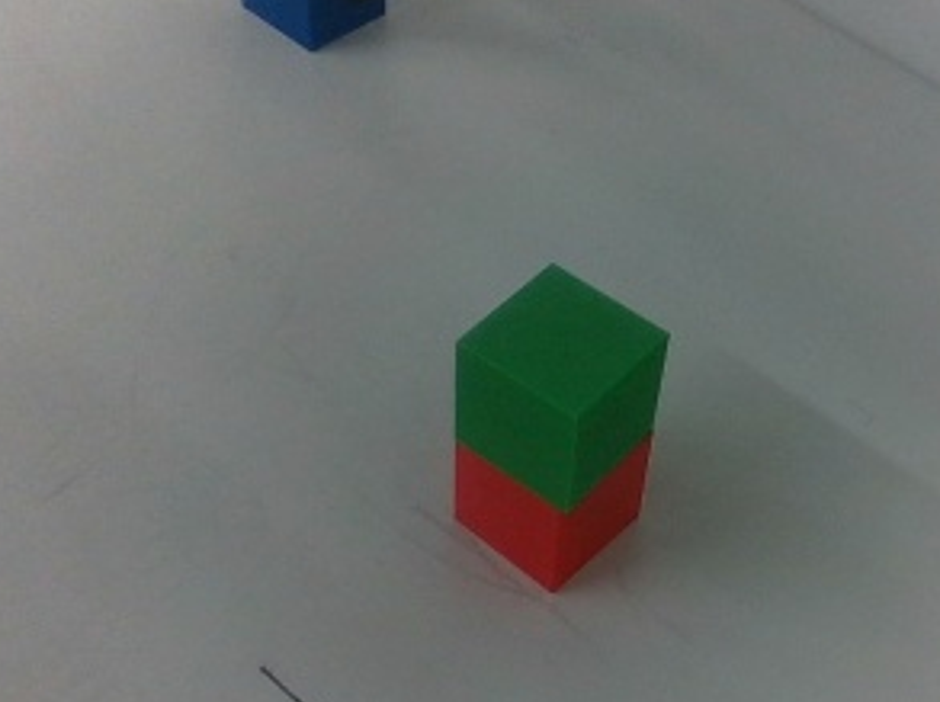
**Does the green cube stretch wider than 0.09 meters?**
No.

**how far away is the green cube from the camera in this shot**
Approximately 0.466 meters.

